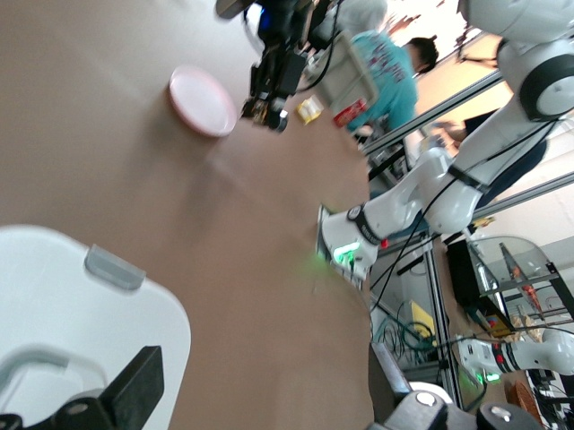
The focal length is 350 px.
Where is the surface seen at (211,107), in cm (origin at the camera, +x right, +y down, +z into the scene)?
(-20.2, -28.8, 89.2)

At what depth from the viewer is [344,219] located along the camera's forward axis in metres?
1.03

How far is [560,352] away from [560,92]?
42.63 inches

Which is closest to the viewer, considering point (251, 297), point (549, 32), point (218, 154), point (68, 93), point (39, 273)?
point (39, 273)

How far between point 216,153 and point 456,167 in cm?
55.0

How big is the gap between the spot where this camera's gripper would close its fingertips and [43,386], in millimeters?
255

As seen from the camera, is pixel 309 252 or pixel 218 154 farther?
pixel 309 252

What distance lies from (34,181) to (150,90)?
0.35 m

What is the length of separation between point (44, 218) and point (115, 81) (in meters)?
0.34

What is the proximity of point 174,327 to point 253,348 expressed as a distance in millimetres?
296

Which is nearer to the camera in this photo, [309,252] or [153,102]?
[153,102]

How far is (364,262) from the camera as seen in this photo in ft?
3.47

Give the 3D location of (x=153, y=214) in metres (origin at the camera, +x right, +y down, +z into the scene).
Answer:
(-0.247, -0.008, 0.629)

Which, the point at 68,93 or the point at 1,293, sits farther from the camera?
the point at 68,93

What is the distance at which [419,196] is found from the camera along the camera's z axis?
0.93 m

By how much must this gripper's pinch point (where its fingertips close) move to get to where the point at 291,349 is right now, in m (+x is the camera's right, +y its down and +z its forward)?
(0.013, 0.220, 0.583)

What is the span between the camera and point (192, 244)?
2.189ft

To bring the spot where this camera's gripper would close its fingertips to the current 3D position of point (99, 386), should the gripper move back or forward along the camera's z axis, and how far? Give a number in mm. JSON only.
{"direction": "forward", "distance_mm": 163}

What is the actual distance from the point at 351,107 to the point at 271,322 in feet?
3.65

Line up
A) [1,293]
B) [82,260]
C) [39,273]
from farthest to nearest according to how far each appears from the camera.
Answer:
[82,260] → [39,273] → [1,293]

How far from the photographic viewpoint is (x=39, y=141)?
1.713 ft

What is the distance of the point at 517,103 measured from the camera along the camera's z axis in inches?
24.73

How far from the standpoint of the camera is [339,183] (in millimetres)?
1306

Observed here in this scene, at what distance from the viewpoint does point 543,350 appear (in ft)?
4.11

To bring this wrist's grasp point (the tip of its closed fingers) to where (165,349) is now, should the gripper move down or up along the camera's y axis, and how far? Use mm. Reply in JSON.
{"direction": "down", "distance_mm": 86}

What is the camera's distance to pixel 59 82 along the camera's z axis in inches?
23.15

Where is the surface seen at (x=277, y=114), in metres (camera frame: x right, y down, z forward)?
(-0.021, -0.177, 0.586)
